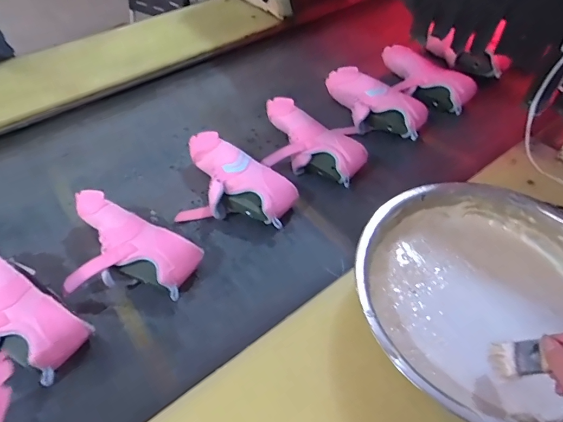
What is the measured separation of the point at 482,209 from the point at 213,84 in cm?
77.2

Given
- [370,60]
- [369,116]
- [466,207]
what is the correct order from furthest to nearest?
[370,60] → [369,116] → [466,207]

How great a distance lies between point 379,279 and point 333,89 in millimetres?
600

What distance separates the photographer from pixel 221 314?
24.98 inches

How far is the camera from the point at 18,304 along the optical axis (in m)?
0.57

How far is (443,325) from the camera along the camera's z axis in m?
0.53

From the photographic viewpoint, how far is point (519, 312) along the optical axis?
1.794 ft

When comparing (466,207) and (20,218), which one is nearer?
(466,207)

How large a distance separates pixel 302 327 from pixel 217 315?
0.16 metres

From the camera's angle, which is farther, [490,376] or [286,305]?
[286,305]

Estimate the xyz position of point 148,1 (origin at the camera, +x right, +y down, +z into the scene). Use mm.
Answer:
(-607, -959, 1813)

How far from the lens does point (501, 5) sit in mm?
727

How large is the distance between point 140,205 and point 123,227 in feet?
0.46

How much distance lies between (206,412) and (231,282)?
0.714 ft

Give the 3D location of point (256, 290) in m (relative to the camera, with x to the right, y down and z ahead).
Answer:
(-0.039, 0.128, 0.655)

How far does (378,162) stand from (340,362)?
1.682ft

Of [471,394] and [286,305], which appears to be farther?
[286,305]

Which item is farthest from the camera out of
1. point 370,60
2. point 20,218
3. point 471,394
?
point 370,60

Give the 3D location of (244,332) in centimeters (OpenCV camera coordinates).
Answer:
(-5.5, 18.4, 61.7)

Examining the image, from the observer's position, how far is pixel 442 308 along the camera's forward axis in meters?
0.54

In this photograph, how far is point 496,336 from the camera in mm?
522

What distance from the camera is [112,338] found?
0.62 m

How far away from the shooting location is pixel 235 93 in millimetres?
1062
